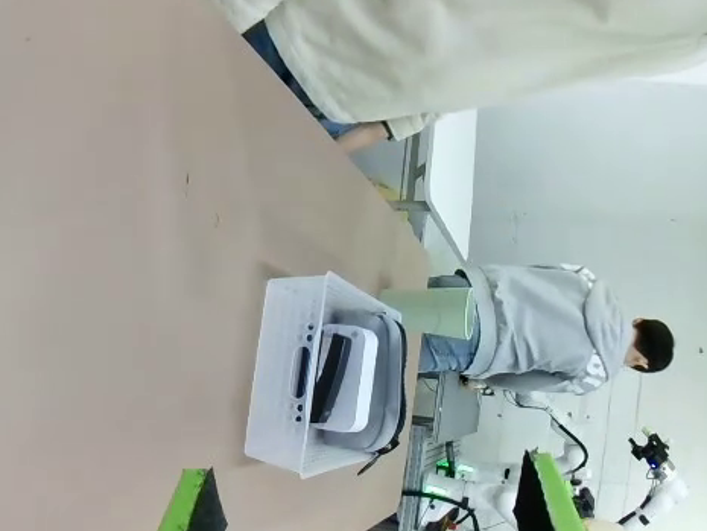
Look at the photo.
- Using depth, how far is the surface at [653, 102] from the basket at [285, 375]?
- That's roughly 2.85 m.
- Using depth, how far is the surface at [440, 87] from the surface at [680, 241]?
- That's roughly 3.44 m.
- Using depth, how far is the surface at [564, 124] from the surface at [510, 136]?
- That's roughly 0.38 m.
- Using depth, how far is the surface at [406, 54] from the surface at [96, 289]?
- That's roughly 0.46 m.
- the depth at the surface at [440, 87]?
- The surface at [440, 87] sits about 0.68 m away.
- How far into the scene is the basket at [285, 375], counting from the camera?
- It's roughly 0.56 m from the lens.
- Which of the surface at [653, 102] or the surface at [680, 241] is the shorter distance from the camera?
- The nearer one is the surface at [653, 102].
